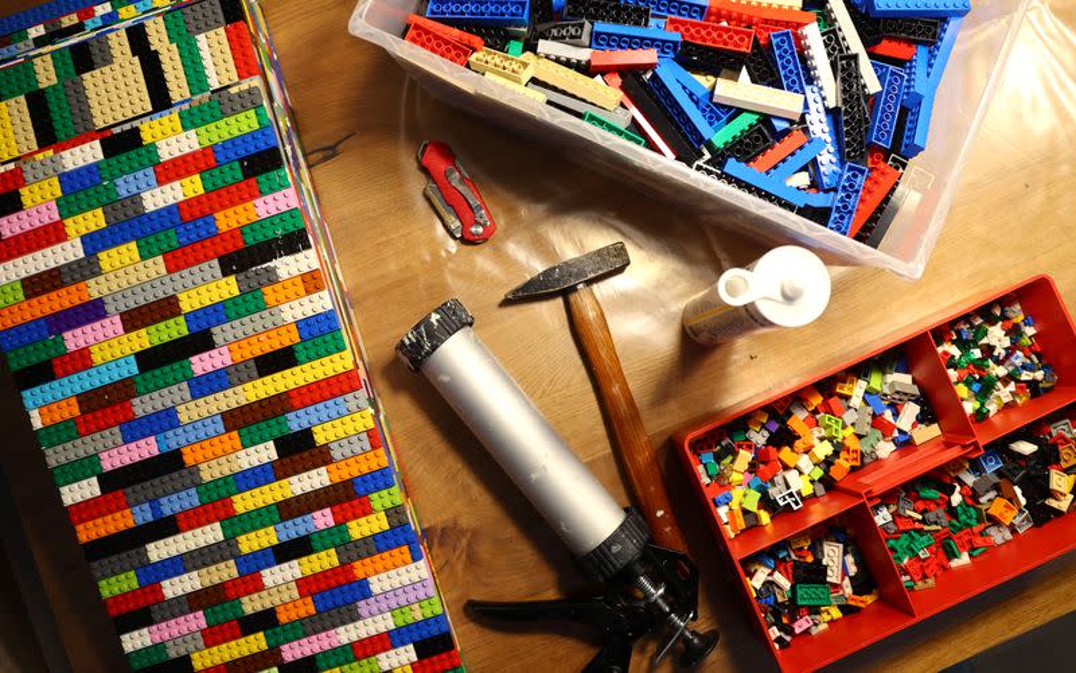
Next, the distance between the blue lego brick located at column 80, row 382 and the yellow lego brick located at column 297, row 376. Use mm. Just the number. 133
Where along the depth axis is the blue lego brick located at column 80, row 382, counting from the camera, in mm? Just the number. 597
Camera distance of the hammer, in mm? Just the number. 650
